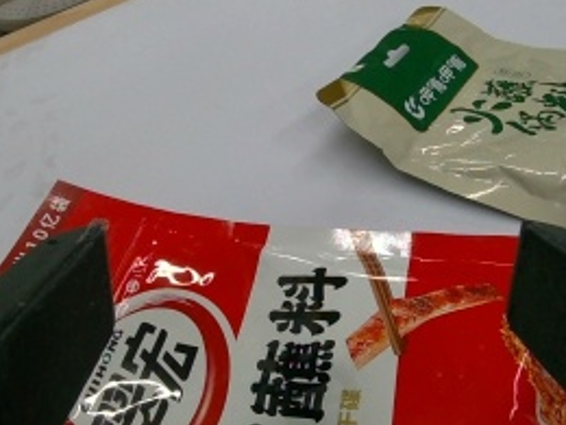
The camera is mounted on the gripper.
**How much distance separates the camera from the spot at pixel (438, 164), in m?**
0.210 m

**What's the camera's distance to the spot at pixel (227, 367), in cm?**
16.4 cm

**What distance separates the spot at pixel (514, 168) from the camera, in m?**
0.197 m

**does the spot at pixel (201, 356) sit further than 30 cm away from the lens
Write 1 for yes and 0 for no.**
0

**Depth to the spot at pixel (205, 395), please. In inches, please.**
6.2 in

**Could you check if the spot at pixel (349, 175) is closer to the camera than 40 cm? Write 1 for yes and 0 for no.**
1

